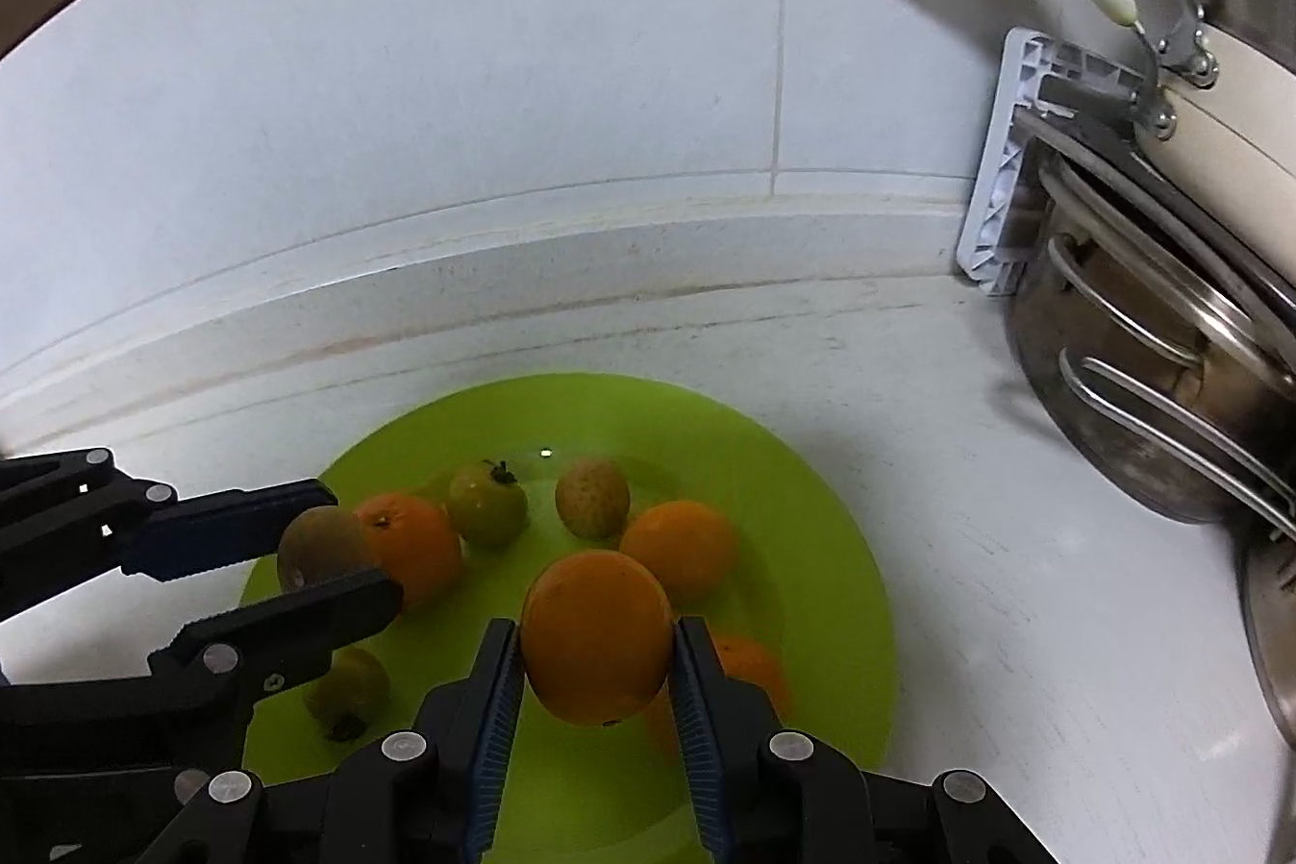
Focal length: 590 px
the large orange located at 594,627 width, estimated (cm): 3
distance camera to the large orange located at 594,627 (cm): 11
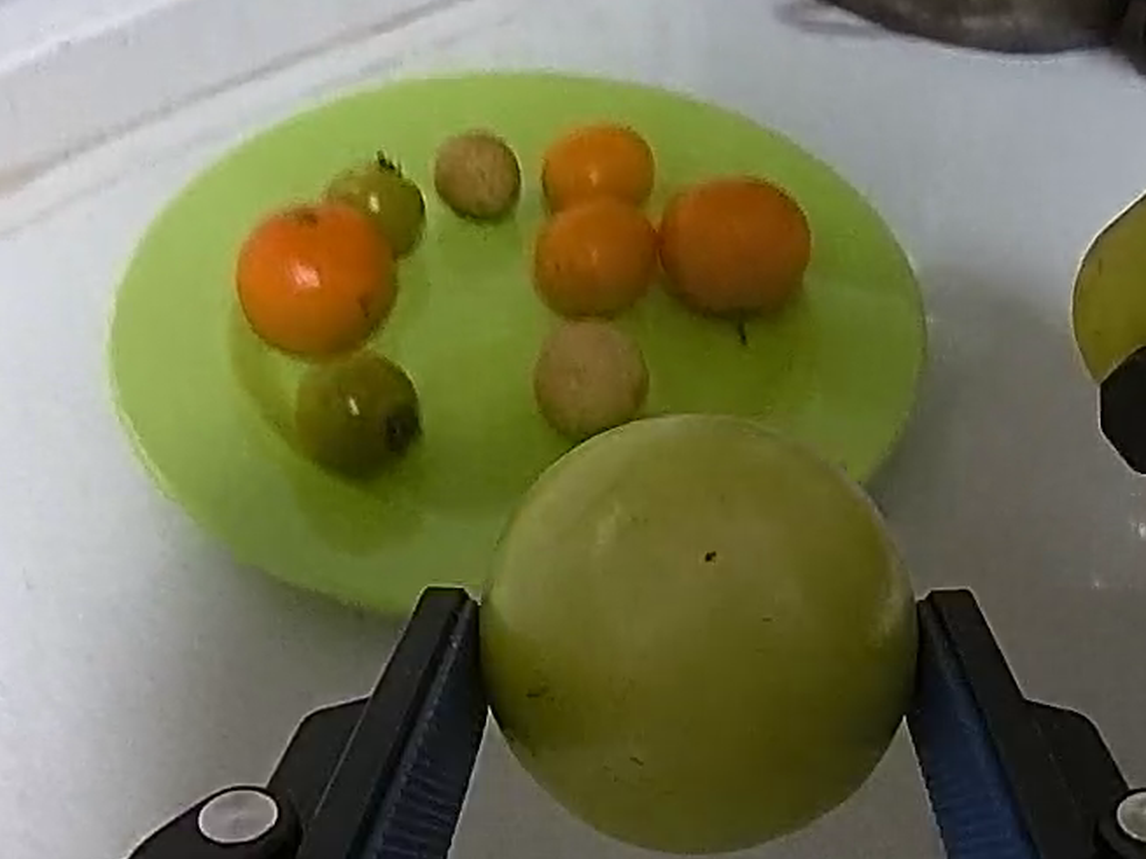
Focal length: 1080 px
the large green fruit located at 702,600 width, estimated (cm): 4
distance camera to the large green fruit located at 702,600 (cm): 10
